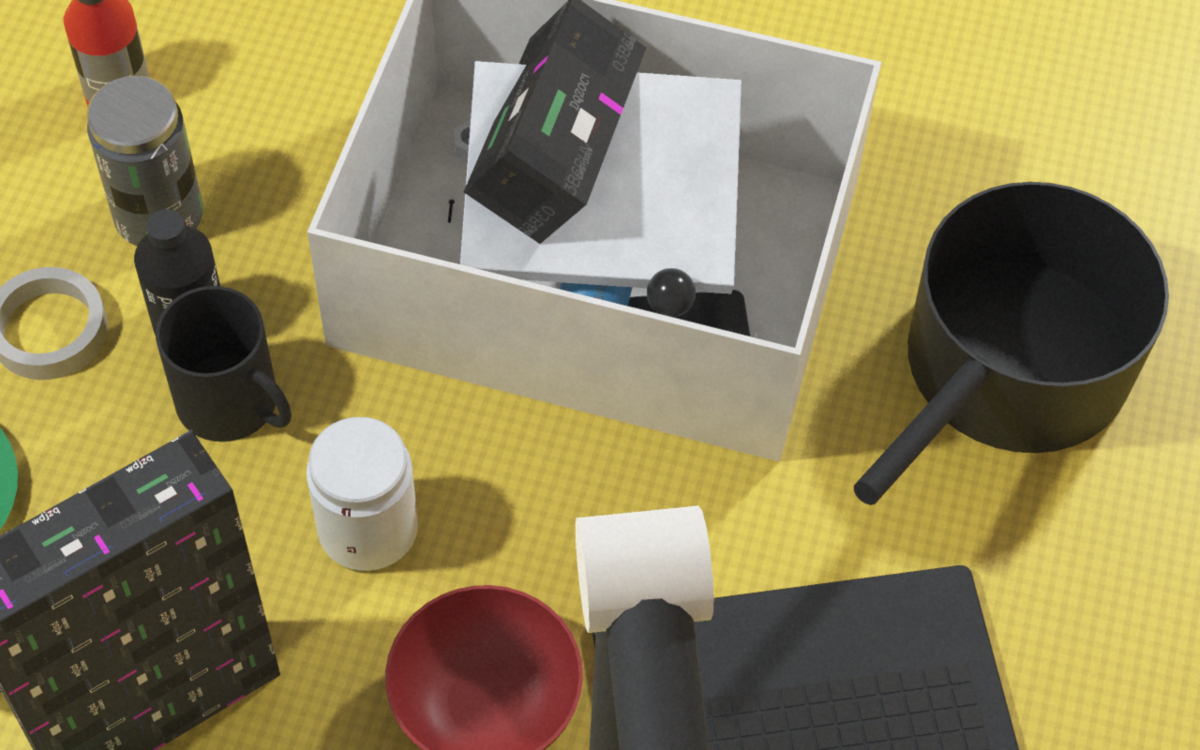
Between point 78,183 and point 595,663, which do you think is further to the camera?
point 78,183

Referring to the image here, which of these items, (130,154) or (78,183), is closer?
(130,154)

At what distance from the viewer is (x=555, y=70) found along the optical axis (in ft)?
5.855

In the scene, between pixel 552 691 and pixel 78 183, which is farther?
pixel 78 183

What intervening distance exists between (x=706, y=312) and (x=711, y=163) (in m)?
0.142

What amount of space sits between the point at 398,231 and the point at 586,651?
43.3 centimetres

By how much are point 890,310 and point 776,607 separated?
311 mm

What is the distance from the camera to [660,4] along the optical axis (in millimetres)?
2087

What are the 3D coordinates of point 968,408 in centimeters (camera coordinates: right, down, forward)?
(30.4, 2.7, 181.5)

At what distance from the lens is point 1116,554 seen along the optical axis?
179.5cm

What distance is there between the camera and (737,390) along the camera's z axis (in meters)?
1.757

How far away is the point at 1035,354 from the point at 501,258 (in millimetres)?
472

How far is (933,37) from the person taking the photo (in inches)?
81.62

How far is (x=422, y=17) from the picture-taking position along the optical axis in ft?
6.260

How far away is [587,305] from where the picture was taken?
171.3 centimetres

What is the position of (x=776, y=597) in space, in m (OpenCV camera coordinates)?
(0.141, 0.178, 1.756)

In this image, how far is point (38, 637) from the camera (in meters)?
1.452
